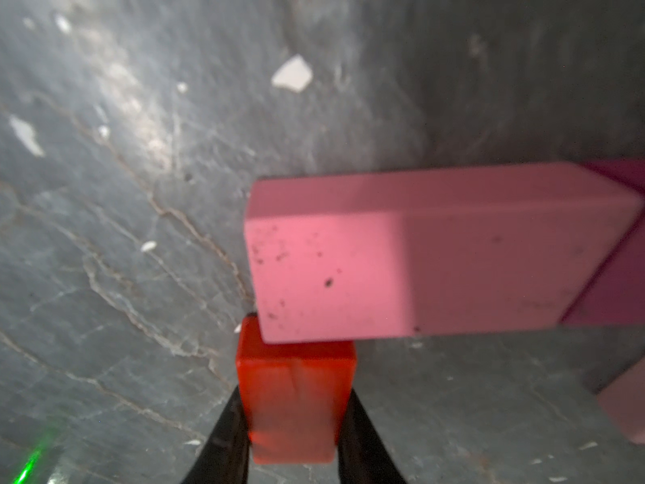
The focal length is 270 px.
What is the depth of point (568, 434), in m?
0.122
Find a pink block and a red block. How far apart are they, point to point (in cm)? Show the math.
Pink block: at (398, 266), depth: about 4.6 cm
Red block: at (296, 380), depth: about 6.9 cm
Difference in the image plane: about 3.4 cm
Depth difference = 6.9 - 4.6 = 2.3 cm
Total distance = sqrt(difference in the image plane^2 + depth difference^2) = sqrt(3.4^2 + 2.3^2) = 4.1 cm
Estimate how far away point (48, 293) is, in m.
0.068
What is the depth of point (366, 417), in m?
0.076
